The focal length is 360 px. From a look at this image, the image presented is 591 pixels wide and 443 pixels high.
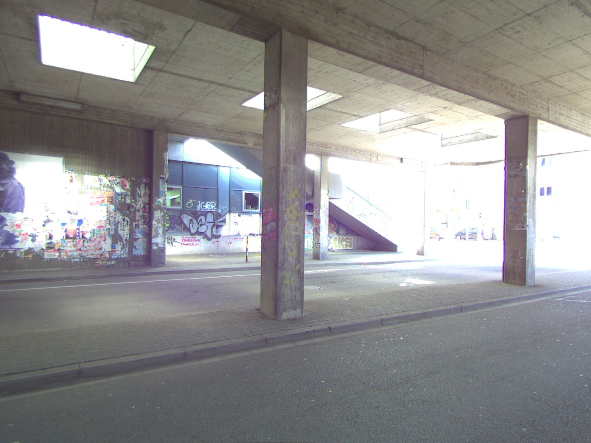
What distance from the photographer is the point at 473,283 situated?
8826 millimetres

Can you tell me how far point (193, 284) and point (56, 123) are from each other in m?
6.65

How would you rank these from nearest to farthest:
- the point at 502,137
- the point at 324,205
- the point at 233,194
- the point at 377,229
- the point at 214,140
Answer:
the point at 502,137 → the point at 214,140 → the point at 324,205 → the point at 233,194 → the point at 377,229

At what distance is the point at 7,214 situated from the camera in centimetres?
993

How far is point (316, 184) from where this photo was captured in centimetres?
1612

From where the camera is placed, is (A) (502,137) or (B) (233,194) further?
(B) (233,194)

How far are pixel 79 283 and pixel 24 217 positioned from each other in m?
3.55

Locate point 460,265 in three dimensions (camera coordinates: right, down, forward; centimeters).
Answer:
(611, 160, 1384)

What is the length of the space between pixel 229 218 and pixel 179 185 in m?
2.83

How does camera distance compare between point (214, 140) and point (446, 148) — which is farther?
point (446, 148)

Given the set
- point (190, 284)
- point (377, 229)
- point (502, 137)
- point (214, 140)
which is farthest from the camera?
point (377, 229)

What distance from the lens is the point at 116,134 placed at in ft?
37.9

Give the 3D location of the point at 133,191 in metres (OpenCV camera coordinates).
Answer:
(-5.37, -0.96, 11.81)

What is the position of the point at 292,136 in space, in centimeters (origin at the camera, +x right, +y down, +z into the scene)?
(-5, -121, 537)

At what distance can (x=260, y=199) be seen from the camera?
18.1ft

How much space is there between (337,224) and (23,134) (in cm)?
1547

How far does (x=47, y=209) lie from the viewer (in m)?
10.5

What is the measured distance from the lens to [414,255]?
18.1 metres

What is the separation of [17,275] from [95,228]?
8.46 feet

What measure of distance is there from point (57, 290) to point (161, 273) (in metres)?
3.29

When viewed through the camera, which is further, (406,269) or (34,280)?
(406,269)

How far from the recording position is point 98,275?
10.1m

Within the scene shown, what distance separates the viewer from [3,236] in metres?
9.89
